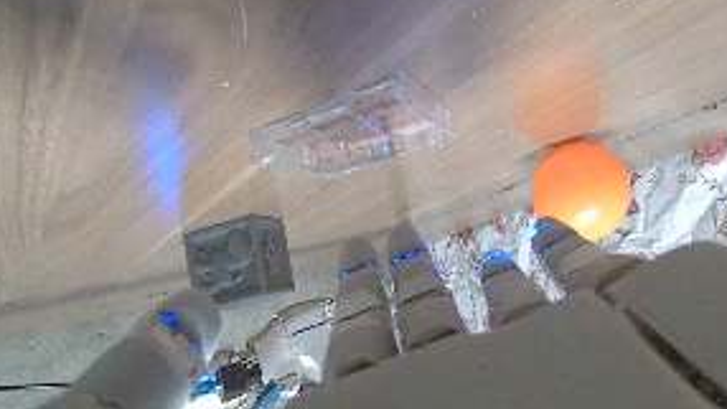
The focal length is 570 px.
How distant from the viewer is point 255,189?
342 millimetres

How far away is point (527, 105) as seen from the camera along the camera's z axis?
297 mm

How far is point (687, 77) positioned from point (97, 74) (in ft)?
1.00

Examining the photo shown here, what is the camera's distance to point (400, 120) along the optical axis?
24.4 cm

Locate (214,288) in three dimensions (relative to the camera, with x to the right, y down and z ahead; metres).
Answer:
(-0.102, 0.054, 0.416)

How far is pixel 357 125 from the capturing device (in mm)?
239

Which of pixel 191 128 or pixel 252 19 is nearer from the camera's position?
pixel 252 19

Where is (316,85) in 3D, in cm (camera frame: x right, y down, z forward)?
(-1.6, -3.9, 20.4)

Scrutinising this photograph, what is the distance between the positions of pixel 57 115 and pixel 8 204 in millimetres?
102

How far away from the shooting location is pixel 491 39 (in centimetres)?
19.9

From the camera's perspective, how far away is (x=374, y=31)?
0.570 feet

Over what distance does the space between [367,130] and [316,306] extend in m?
0.42

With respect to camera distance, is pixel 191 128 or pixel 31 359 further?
pixel 31 359

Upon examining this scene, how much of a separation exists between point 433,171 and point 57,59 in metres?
0.29

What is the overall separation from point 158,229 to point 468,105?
22.5 cm

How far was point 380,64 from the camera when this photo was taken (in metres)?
0.20

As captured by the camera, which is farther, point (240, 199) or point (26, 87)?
point (240, 199)

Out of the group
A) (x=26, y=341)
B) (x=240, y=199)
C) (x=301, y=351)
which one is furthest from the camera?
(x=26, y=341)

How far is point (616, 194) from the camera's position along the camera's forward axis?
0.40 meters

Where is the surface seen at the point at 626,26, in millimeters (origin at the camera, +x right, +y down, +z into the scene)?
(105, -65, 215)

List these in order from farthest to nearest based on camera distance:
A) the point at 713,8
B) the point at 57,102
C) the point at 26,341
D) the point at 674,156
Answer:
the point at 26,341, the point at 674,156, the point at 713,8, the point at 57,102

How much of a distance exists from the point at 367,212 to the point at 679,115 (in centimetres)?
27.8

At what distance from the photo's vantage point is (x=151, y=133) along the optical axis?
218 millimetres
